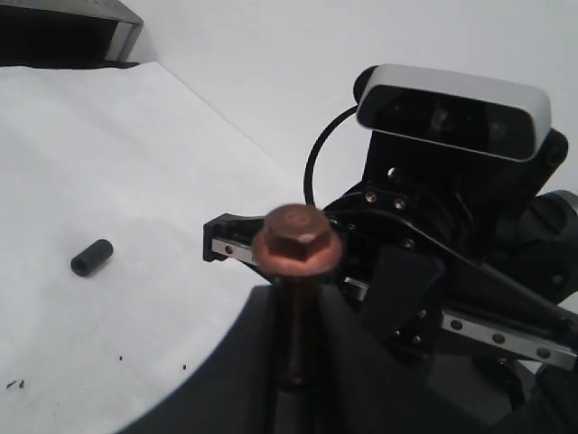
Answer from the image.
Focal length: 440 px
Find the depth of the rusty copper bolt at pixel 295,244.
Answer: about 4 inches
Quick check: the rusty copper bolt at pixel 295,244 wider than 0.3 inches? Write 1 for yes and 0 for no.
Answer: 1
